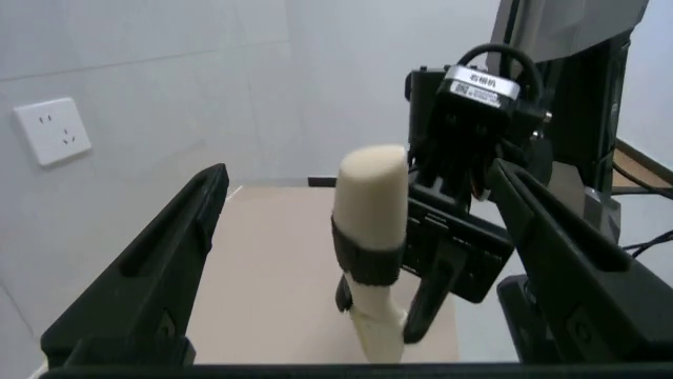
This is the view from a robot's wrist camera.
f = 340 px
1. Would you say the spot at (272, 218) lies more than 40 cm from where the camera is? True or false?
True
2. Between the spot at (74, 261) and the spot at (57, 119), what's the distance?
19.5 cm
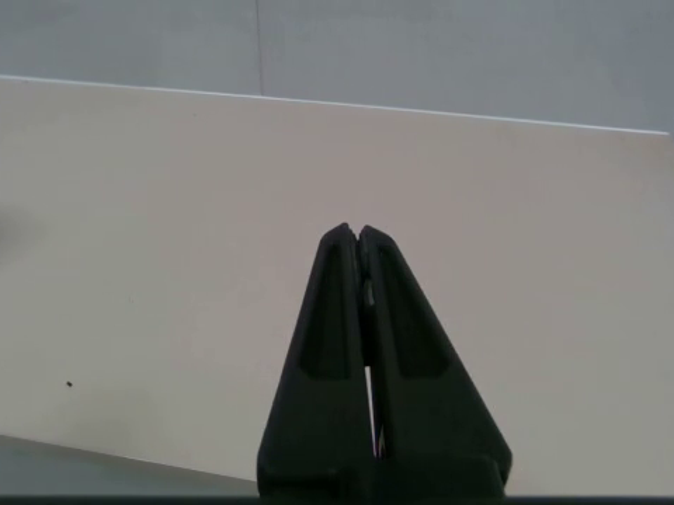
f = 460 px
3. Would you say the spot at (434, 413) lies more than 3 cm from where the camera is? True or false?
True
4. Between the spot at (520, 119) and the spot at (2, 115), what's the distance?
69.4 cm
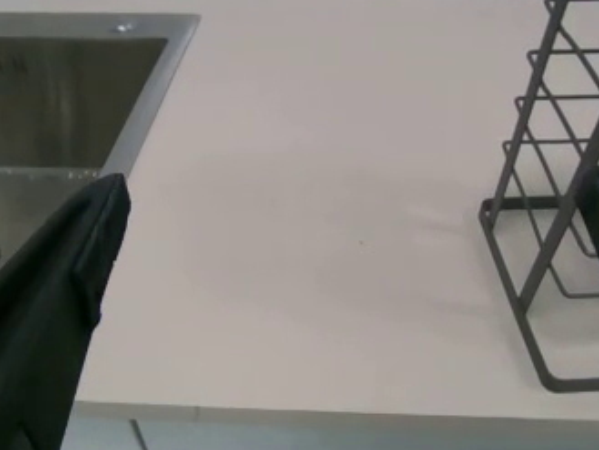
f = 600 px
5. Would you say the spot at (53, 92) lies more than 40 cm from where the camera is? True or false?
True
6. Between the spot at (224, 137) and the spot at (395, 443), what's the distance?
26.2 cm
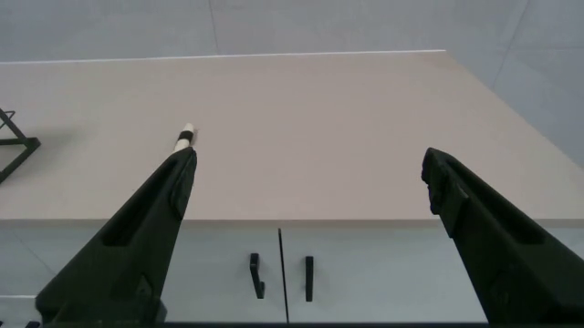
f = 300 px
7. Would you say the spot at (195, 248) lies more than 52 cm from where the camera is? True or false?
False
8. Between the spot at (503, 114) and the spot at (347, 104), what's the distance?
27.1 cm
